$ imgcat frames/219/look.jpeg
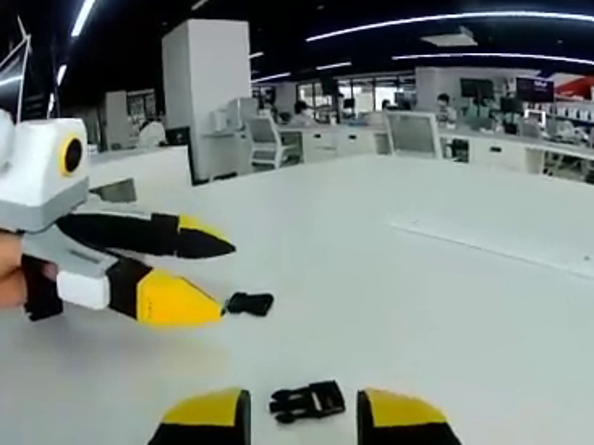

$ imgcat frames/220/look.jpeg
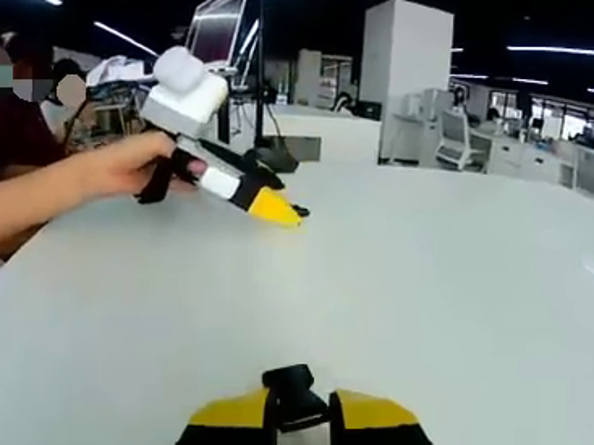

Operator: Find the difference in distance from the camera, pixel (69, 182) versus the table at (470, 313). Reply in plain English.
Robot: Pixel (69, 182) sits deeper in the scene than the table at (470, 313), by 72 mm.
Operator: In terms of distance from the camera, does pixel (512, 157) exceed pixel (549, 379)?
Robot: yes
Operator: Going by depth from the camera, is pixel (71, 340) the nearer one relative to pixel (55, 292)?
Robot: yes
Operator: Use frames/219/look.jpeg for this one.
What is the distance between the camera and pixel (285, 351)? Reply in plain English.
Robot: From where the picture was taken, pixel (285, 351) is about 181 mm away.
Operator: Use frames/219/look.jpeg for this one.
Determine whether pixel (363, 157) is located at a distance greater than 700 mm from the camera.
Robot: yes
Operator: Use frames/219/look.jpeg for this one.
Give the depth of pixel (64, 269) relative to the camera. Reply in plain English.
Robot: The camera's distance to pixel (64, 269) comes out to 154 mm.
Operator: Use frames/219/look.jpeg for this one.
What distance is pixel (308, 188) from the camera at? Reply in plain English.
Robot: The depth of pixel (308, 188) is 594 mm.
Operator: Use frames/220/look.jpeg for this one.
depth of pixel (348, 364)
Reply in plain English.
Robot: The depth at pixel (348, 364) is 158 mm.
